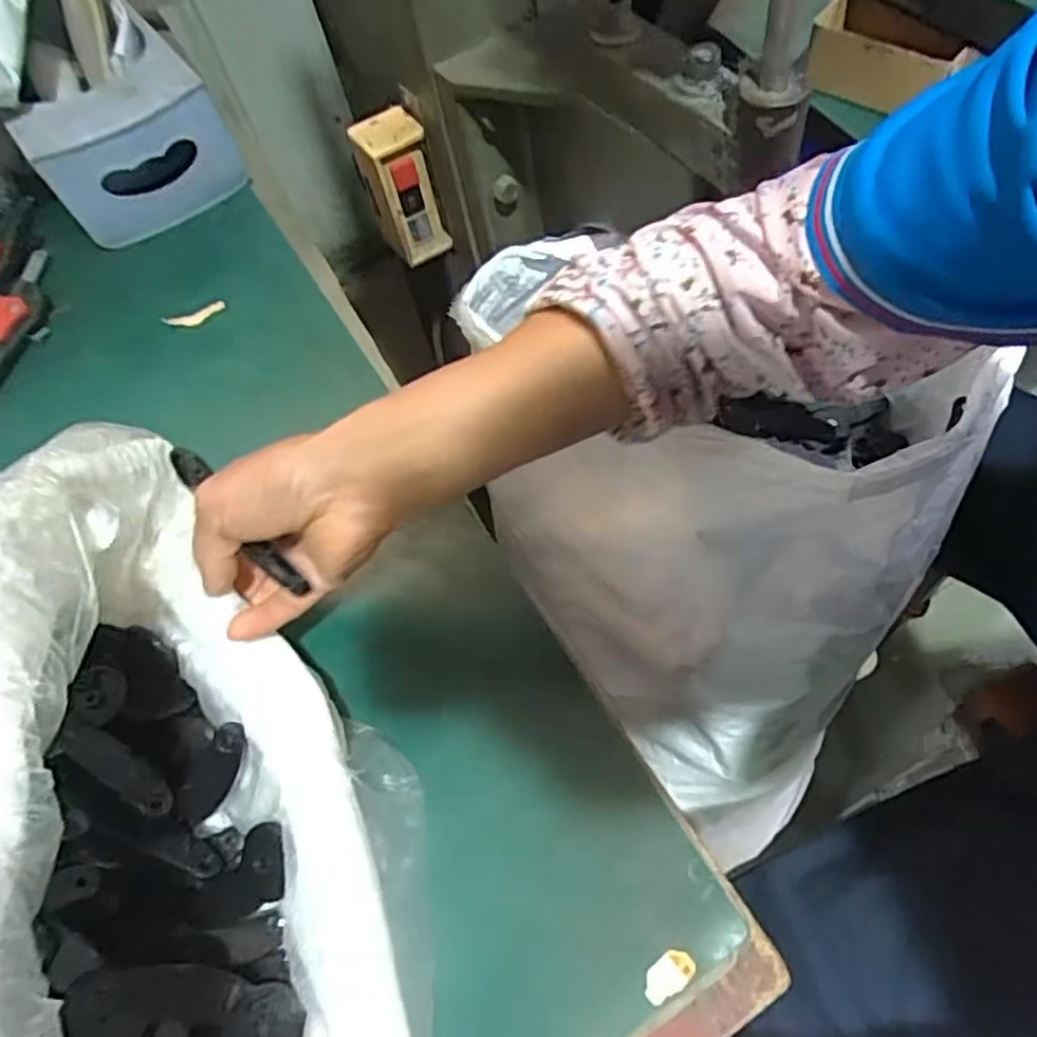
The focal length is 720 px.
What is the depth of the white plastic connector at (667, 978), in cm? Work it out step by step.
Edges: (690, 955), (646, 999)
Real size: about 2.9 cm
Apparent size = sqrt((690 - 646)^2 + (999 - 955)^2) = 62 px
Distance from the camera = focal length * real size / apparent size = 720 * 2.9 / 62 = 33.7 cm
